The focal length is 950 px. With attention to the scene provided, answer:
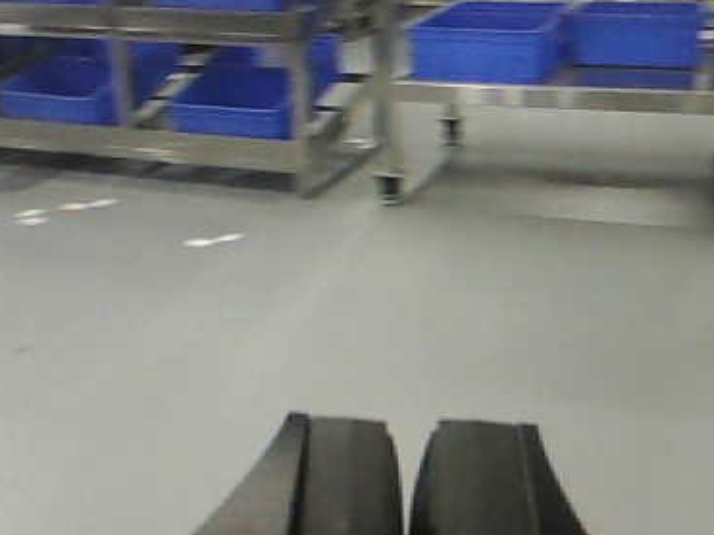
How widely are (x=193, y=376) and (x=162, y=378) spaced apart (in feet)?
0.202

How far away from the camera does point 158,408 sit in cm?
184.0

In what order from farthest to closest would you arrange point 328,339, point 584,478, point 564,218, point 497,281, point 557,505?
point 564,218, point 497,281, point 328,339, point 584,478, point 557,505

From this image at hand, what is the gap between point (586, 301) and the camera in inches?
87.29

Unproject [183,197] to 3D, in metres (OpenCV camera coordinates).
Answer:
(-0.525, -0.216, 2.929)

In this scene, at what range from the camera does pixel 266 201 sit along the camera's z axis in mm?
2877

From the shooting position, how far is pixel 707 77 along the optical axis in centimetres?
266.2

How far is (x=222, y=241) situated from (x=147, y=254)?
0.670 feet

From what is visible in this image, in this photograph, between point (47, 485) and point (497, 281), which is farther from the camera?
point (497, 281)

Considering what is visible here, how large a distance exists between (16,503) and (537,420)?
3.028ft

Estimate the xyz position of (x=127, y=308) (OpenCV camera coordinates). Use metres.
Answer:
(-0.531, 0.096, 2.244)

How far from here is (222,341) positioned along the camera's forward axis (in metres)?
2.081

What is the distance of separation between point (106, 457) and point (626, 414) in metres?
0.956

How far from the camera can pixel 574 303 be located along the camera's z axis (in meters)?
2.208

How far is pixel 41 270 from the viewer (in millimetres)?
2458

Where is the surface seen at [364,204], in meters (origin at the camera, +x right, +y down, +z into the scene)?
(0.027, -0.189, 2.840)

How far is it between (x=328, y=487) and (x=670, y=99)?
2.685m

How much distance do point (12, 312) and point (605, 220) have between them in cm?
158.2

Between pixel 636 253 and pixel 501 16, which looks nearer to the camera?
pixel 636 253

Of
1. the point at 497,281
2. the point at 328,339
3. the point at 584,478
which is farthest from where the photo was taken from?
the point at 497,281

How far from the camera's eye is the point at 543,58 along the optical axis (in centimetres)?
277.2

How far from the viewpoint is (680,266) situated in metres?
2.377

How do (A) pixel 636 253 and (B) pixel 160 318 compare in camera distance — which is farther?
(A) pixel 636 253
